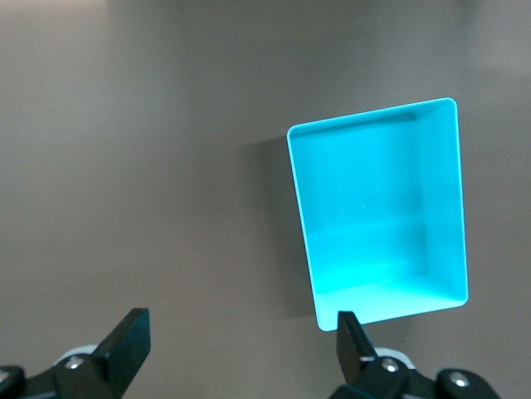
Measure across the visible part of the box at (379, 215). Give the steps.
Physical size ≈ 24.0 cm
Edges: (302, 228), (462, 202)
Size in pixels = √((462 − 302)² + (228 − 202)²) = 162 px
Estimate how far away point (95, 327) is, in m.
0.555
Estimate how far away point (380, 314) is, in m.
0.480
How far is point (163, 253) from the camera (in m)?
0.535
